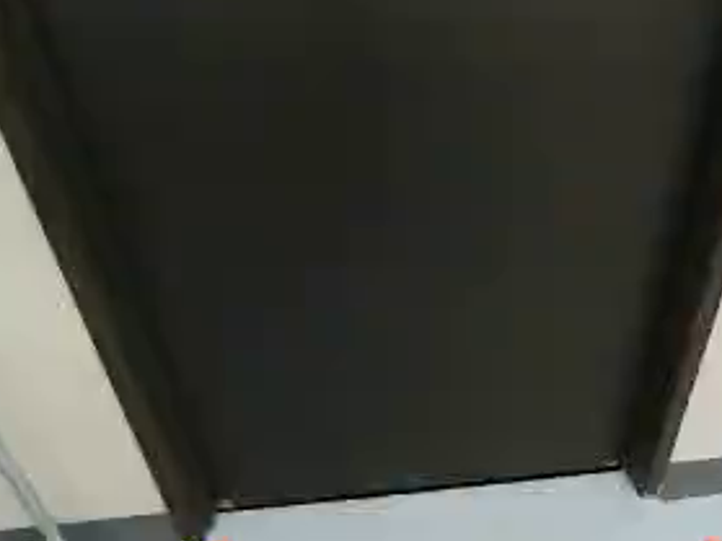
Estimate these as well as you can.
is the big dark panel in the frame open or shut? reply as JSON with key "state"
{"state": "shut"}
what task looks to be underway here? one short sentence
The camera seems to be approaching or facing a door, maybe to open it.
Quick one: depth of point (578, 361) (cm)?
107.9 cm
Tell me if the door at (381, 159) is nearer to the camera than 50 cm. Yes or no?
no
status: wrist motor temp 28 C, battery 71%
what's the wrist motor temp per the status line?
28 C
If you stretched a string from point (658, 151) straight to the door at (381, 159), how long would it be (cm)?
40.9 cm
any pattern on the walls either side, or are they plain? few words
plain, no pattern
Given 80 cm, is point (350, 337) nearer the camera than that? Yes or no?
no
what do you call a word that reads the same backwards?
a palindrome
